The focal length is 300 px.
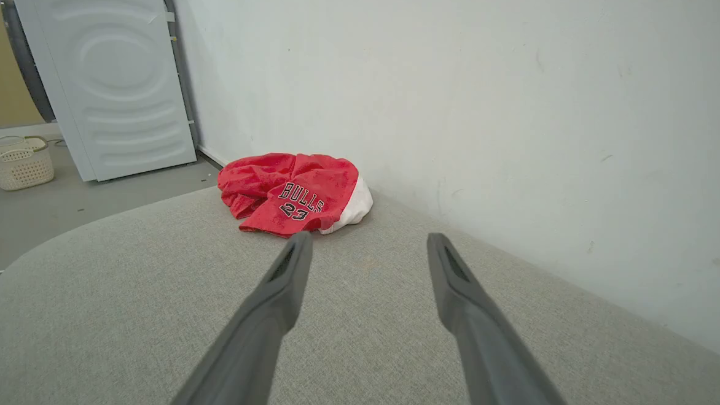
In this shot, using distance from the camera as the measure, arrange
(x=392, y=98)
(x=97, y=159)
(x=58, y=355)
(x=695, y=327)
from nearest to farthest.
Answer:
1. (x=58, y=355)
2. (x=695, y=327)
3. (x=392, y=98)
4. (x=97, y=159)

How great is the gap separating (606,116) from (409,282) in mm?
323

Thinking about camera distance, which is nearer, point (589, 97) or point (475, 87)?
point (589, 97)

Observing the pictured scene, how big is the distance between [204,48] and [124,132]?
1.710ft

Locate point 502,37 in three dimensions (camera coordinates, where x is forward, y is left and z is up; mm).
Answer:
(431, -201, 234)

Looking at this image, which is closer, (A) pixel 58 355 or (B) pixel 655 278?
(A) pixel 58 355

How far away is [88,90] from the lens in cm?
121.9

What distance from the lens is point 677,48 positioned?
0.974ft

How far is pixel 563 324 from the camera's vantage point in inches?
10.04

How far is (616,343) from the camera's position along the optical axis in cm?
23.7

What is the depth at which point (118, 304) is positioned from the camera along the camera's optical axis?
0.281m

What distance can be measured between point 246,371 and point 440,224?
1.309ft

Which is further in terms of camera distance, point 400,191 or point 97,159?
point 97,159

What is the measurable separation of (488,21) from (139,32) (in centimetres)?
143.7

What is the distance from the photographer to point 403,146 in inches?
24.78

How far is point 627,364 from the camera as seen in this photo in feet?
0.707

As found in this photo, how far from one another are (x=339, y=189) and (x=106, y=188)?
4.382 ft

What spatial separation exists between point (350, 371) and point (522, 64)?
0.446 meters

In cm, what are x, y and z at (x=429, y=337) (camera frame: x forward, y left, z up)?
(23.6, -5.6, -11.1)

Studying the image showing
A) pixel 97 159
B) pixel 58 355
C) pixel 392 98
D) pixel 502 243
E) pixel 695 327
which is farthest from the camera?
pixel 97 159

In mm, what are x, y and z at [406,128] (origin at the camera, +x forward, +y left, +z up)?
(609, -93, 147)

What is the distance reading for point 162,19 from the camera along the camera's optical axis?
4.325ft

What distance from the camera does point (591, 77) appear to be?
1.190 feet
